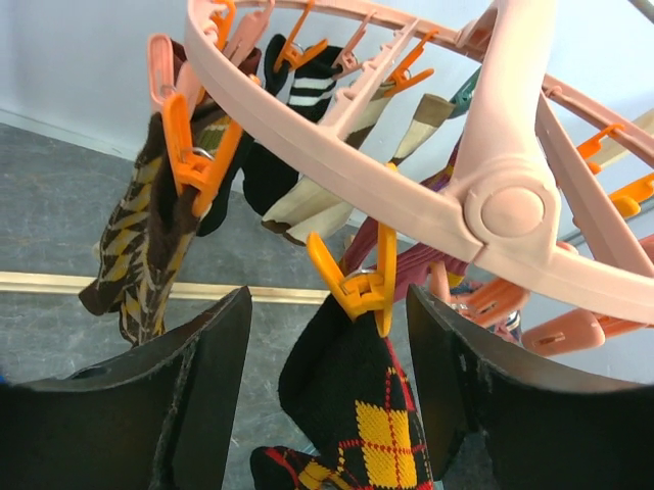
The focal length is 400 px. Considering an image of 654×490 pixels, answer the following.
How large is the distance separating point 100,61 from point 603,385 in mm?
640

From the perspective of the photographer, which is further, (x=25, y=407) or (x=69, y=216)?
(x=69, y=216)

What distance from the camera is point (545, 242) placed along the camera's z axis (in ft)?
0.38

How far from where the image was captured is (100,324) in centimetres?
50.8

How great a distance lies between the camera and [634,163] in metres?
0.77

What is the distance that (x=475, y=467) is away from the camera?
79 millimetres

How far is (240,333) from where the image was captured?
0.435ft

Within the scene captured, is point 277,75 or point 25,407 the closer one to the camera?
point 25,407

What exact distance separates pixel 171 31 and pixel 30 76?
21.5cm

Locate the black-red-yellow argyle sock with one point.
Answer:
(380, 413)

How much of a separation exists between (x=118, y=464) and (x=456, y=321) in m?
0.08

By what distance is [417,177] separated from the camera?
2.480 feet

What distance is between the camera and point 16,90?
21.74 inches

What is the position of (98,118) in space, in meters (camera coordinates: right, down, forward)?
(-0.354, -0.193, 0.598)

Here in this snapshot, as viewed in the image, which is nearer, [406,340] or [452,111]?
[452,111]

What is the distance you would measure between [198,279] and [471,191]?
55.2cm

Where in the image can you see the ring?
(409, 199)

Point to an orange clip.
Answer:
[358,289]

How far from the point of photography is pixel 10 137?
22.03 inches

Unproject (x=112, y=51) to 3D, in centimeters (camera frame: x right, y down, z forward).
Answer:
(-28.6, -25.4, 51.5)
